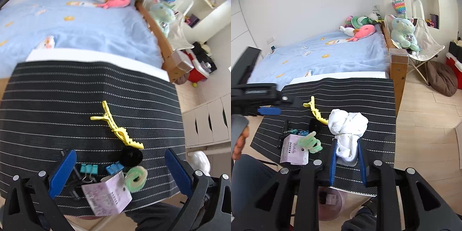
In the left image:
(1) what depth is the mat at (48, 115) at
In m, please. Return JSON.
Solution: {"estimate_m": 0.157}
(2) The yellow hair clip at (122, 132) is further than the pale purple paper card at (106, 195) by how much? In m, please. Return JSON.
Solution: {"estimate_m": 0.044}
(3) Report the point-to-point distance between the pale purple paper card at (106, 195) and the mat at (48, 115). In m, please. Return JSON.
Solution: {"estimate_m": 0.154}
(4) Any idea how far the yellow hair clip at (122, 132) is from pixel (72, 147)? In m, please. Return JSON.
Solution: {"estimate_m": 0.083}
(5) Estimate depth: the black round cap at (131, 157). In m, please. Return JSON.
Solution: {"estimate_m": 0.159}
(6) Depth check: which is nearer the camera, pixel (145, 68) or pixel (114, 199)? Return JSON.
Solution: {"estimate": "pixel (114, 199)"}
